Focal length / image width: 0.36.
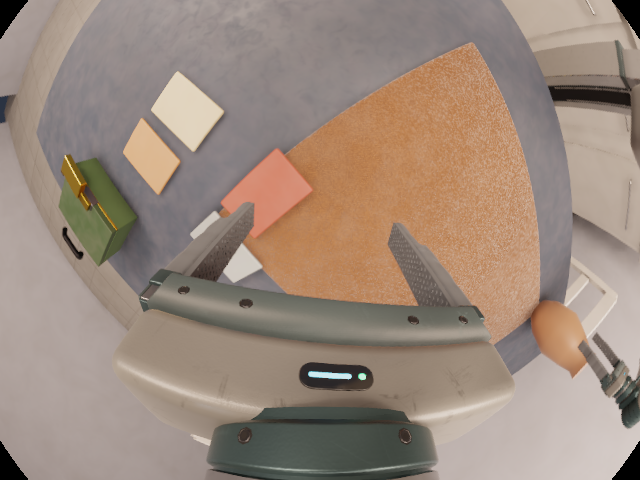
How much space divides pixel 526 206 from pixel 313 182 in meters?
0.49

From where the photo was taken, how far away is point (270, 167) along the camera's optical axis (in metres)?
0.34

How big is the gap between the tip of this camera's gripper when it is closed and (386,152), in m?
0.21

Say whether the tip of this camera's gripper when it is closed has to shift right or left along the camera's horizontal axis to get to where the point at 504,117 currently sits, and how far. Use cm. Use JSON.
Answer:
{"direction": "right", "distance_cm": 35.5}

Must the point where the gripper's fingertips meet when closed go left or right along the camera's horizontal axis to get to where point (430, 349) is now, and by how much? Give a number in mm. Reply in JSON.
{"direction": "right", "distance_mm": 32}

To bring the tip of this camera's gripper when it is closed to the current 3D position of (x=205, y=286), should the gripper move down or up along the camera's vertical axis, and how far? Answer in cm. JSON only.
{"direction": "down", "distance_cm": 3.2}

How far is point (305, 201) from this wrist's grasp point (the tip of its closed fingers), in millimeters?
177

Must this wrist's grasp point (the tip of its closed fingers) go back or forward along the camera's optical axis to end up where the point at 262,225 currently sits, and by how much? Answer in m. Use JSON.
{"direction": "forward", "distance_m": 0.178}

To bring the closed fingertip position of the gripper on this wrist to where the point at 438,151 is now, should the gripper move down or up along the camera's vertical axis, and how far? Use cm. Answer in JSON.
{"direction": "up", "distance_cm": 13.7}

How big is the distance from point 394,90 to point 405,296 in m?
0.41

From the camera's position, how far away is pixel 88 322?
1338 mm

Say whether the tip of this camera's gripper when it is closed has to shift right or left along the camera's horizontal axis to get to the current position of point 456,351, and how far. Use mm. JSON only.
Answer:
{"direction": "right", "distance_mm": 42}

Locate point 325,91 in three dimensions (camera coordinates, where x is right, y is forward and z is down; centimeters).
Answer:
(0.9, 30.8, -23.5)

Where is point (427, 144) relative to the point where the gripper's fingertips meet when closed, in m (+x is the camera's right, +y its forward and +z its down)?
(0.177, 0.122, -0.145)

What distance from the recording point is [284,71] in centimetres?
29.2

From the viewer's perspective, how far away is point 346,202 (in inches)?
14.82

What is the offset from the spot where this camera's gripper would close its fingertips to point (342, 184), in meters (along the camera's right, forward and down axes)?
(0.034, 0.156, -0.076)

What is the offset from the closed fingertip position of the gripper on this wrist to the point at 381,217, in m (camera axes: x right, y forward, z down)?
(0.105, 0.180, -0.024)

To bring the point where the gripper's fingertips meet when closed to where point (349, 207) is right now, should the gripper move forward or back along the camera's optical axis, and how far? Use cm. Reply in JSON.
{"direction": "forward", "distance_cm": 17.3}

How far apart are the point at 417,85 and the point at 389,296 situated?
41.3 cm
